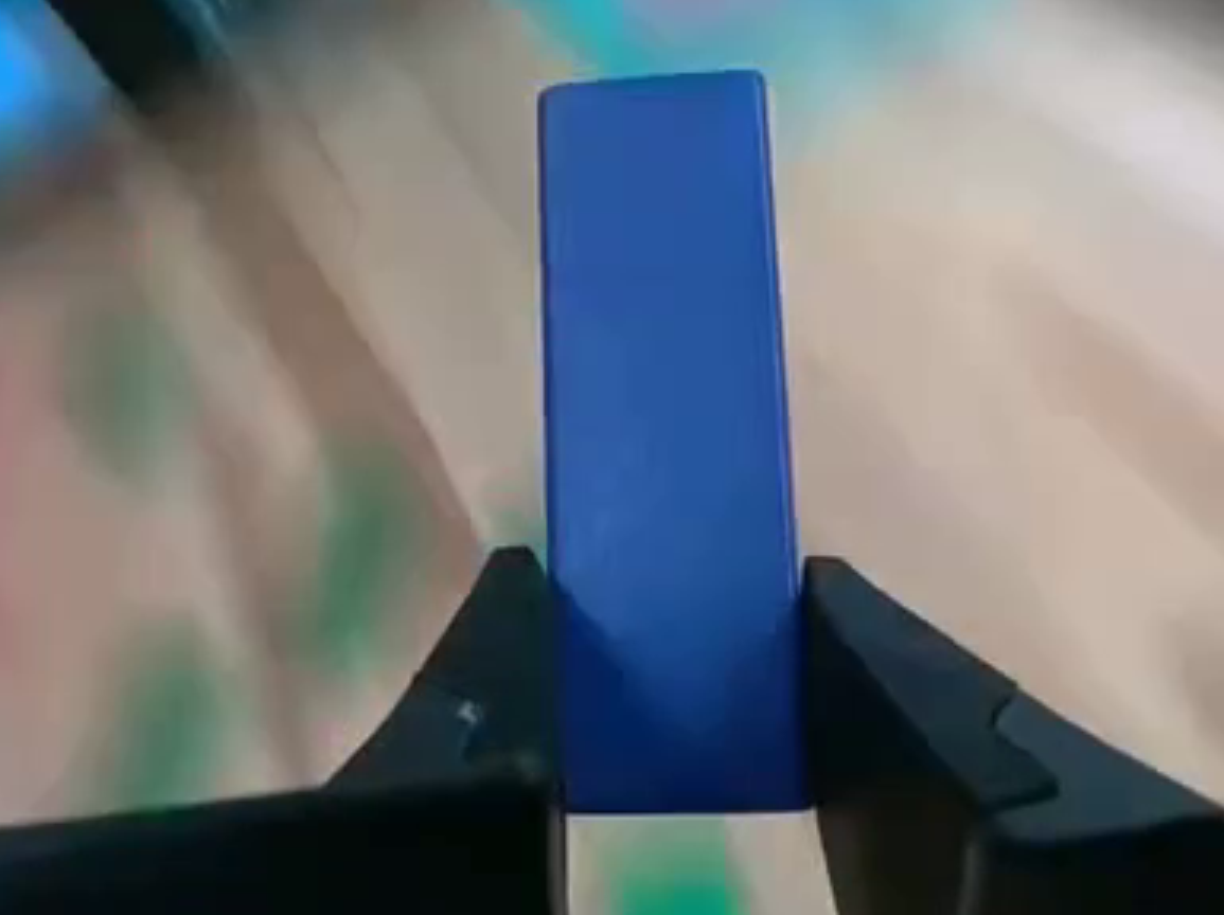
The blue block seen at (669, 462) is at a depth of 9.8 cm.
The blue block seen at (669, 462) has a width of 2.3 cm.
Based on the photo, the length of the blue block seen at (669, 462) is estimated at 7.2 cm.
